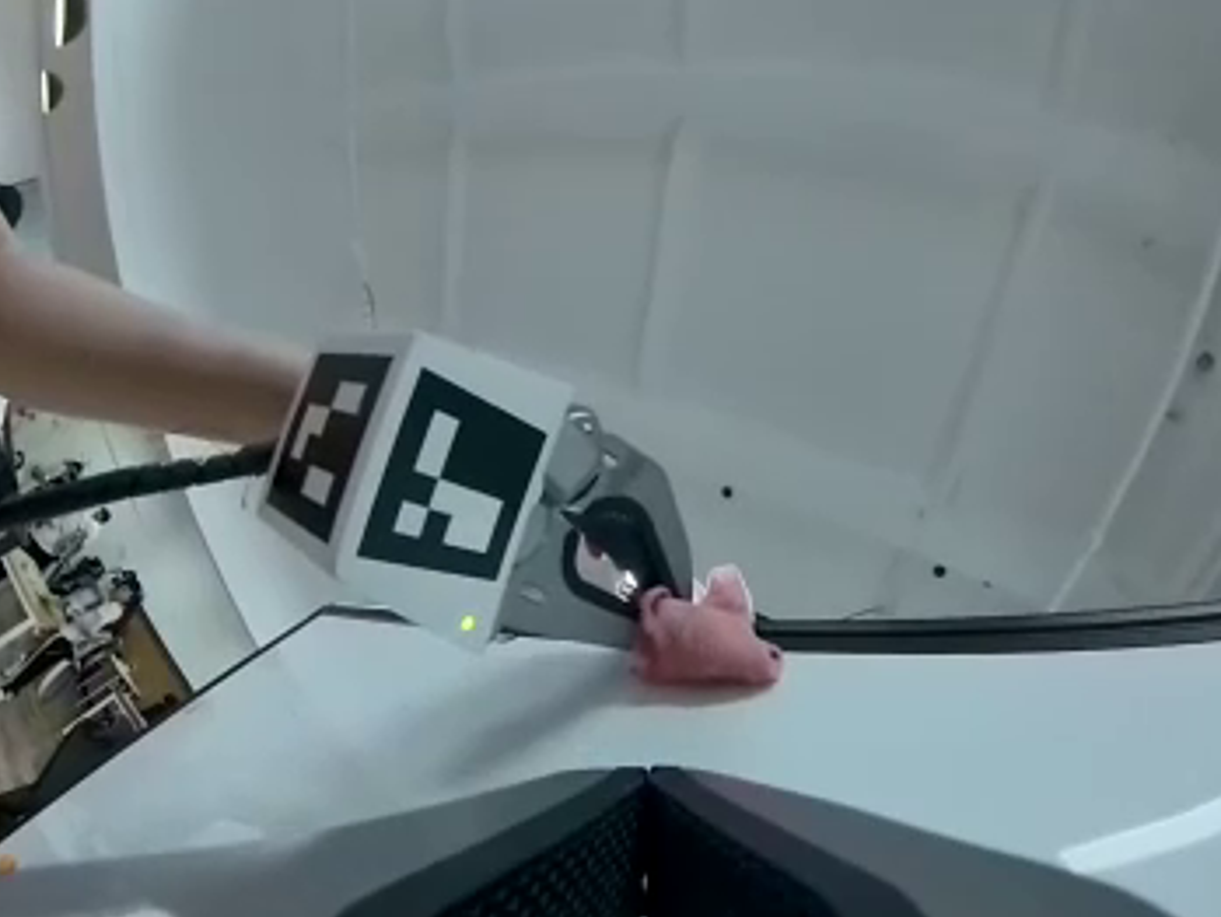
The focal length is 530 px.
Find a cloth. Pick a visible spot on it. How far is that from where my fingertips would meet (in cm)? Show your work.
Where the fingertips would meet: at (611, 769), depth ≈ 10.7 cm
Cloth: at (711, 642), depth ≈ 24.6 cm
Forward = object depth - fingertip depth = 24.6 - 10.7 = 13.9 cm
Right of the fingertips ≈ 3.9 cm
Down from the fingertips ≈ 0.5 cm
Distance = √(forward² + right² + down²) = √(13.9² + 3.9² + 0.5²) = 14.4 cm
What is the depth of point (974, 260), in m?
1.627
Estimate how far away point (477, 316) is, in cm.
295.9
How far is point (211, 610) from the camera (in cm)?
405.5
